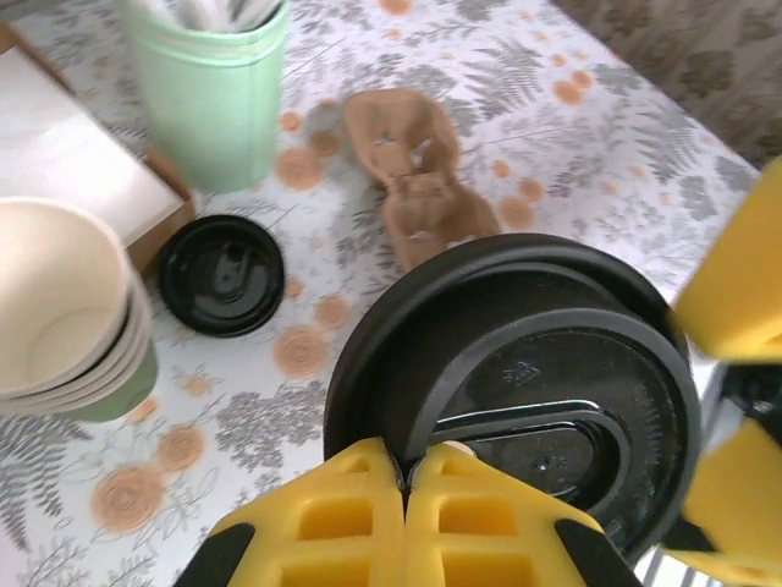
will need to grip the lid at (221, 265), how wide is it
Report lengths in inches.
3.4

